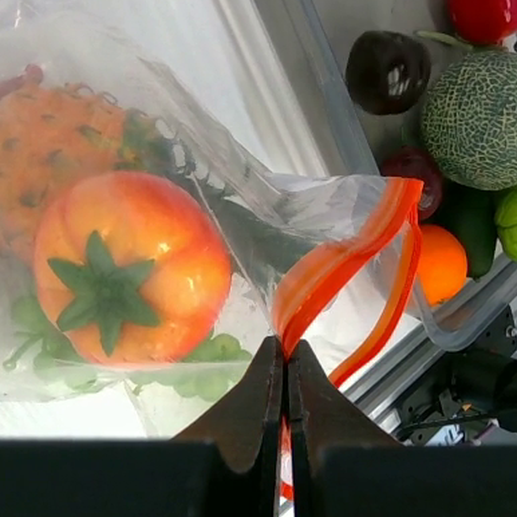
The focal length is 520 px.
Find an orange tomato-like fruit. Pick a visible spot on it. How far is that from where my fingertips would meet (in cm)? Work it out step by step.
Where the fingertips would meet: pixel (289, 350), depth: about 14.9 cm
Orange tomato-like fruit: pixel (442, 271), depth: about 44.5 cm
Ahead = object depth - fingertip depth = 44.5 - 14.9 = 29.6 cm
Right of the fingertips: about 12.6 cm
Down from the fingertips: about -2.9 cm
Straight-line distance = sqrt(ahead^2 + right^2 + down^2) = sqrt(29.6^2 + 12.6^2 + (-2.9)^2) = 32.3 cm
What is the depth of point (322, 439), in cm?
7.8
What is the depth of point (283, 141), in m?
0.425
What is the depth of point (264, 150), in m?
0.416
